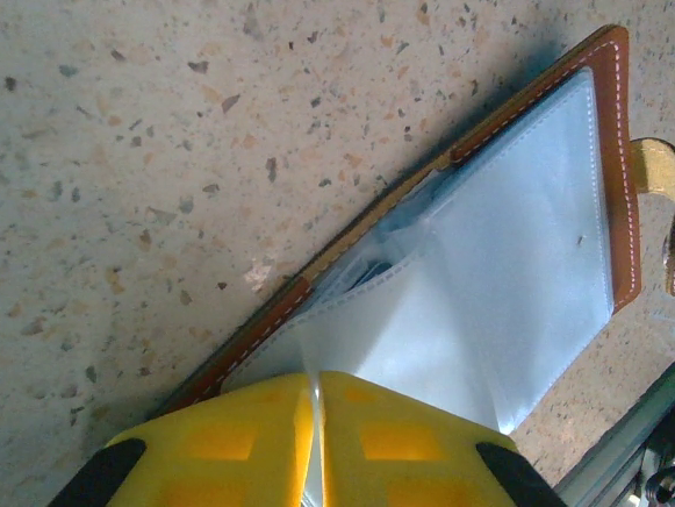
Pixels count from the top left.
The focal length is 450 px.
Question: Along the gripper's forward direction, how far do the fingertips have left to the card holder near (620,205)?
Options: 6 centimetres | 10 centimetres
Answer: 6 centimetres

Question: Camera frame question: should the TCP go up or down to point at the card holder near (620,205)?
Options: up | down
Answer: up

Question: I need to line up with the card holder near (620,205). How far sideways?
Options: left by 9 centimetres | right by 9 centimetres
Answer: right by 9 centimetres

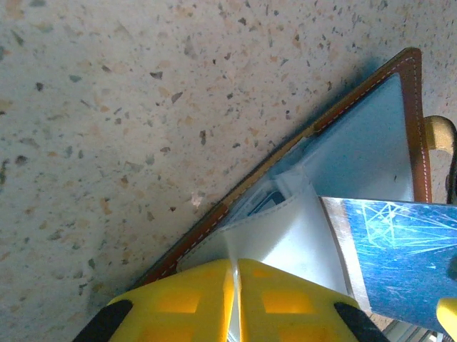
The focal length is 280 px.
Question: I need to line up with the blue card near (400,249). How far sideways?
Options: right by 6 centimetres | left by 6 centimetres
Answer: right by 6 centimetres

